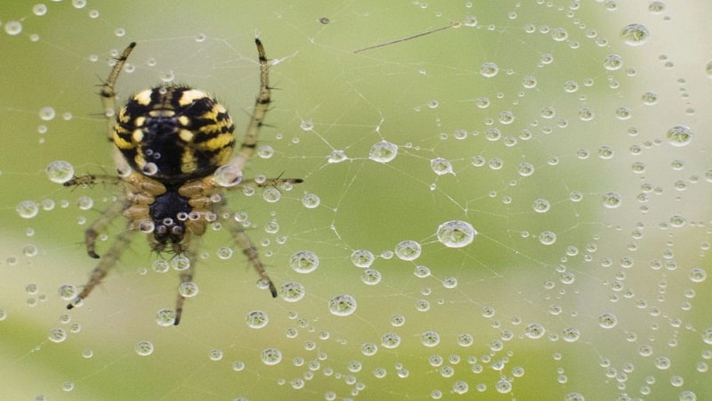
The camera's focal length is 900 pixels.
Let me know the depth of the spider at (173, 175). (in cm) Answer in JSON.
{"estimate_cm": 3.8}
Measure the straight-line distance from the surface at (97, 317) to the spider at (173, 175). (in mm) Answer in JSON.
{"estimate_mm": 12}
